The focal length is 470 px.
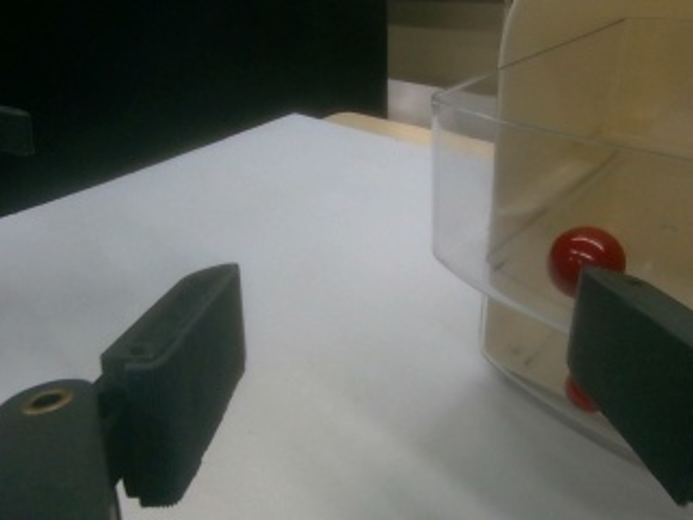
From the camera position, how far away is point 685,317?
0.07 meters

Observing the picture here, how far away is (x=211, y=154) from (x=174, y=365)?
56.4cm

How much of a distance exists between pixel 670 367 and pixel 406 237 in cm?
33.0

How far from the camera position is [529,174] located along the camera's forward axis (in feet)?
0.39

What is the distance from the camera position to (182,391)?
0.07m

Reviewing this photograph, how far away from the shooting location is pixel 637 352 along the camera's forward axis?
7.4 centimetres

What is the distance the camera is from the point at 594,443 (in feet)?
0.73

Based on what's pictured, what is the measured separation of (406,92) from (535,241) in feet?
7.56

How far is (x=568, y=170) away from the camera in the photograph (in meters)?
0.11

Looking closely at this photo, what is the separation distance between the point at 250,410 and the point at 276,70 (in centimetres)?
102.3

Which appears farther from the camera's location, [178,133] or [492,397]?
[178,133]

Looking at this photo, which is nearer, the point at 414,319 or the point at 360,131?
the point at 414,319

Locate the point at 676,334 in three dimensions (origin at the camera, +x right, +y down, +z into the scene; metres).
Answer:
(0.048, 0.011, 0.066)

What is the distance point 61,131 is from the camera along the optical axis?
32.20 inches

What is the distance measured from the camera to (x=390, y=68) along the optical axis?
2087 mm

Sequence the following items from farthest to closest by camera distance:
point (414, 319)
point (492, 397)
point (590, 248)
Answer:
point (414, 319) → point (492, 397) → point (590, 248)

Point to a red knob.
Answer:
(585, 258)

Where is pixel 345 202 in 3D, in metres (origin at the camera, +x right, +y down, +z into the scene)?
(-0.001, -0.056, 0.457)
